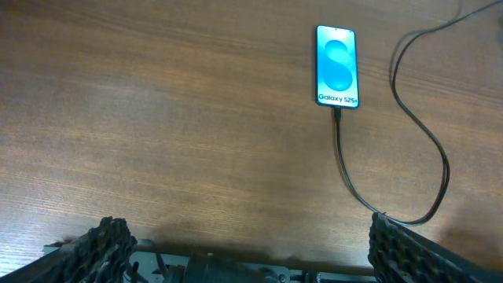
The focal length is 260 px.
Operator: how far do I still have to push forward to be even with the phone seen at (338, 94)
[m]
Robot: Roughly 0.35 m ahead of the tips.
Operator: Relative to my gripper, is the phone seen at (338, 94) on the left or the right?
Robot: The phone seen at (338, 94)? right.
